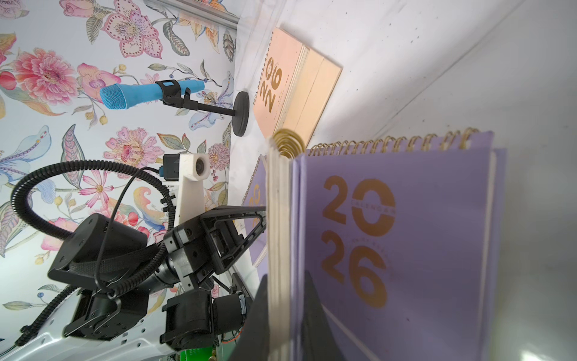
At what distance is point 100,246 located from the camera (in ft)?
0.650

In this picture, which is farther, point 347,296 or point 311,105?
point 311,105

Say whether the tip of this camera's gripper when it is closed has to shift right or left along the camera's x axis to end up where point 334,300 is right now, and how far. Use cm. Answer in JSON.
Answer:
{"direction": "right", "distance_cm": 4.2}

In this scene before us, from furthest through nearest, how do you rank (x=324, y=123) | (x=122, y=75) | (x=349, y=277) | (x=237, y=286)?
(x=122, y=75)
(x=237, y=286)
(x=324, y=123)
(x=349, y=277)

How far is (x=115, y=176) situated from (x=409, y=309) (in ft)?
2.479

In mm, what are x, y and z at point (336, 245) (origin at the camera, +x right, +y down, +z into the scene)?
(44, 54, 164)

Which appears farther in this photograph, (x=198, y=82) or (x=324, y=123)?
(x=198, y=82)

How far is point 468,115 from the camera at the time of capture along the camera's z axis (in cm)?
11.7

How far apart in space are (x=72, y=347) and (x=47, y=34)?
2.362ft

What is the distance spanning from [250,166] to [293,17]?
28.2 cm

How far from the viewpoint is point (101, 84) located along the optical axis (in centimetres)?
58.6

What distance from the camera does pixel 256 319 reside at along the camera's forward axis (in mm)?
68

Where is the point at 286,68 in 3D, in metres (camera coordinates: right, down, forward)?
(0.007, -0.146, 0.301)

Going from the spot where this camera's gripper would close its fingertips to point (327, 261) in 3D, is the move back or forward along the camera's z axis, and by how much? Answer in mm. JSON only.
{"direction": "forward", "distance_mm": 78}

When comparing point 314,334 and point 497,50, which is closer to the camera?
point 314,334

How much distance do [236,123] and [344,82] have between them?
1.273ft

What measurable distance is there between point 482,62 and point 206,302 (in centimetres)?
48.0

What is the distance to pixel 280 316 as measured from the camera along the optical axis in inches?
2.69

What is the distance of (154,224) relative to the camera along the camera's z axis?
0.653 m

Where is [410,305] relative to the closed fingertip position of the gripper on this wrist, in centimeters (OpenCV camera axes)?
(7.2, 1.8, 1.8)

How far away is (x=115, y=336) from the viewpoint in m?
0.237

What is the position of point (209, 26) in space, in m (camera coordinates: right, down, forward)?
(-0.257, -0.484, 0.714)

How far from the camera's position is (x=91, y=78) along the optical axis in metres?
0.576

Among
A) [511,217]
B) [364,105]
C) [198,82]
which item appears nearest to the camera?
[511,217]

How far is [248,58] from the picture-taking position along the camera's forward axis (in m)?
0.537

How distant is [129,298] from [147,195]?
0.483 metres

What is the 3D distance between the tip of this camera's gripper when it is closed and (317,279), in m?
0.101
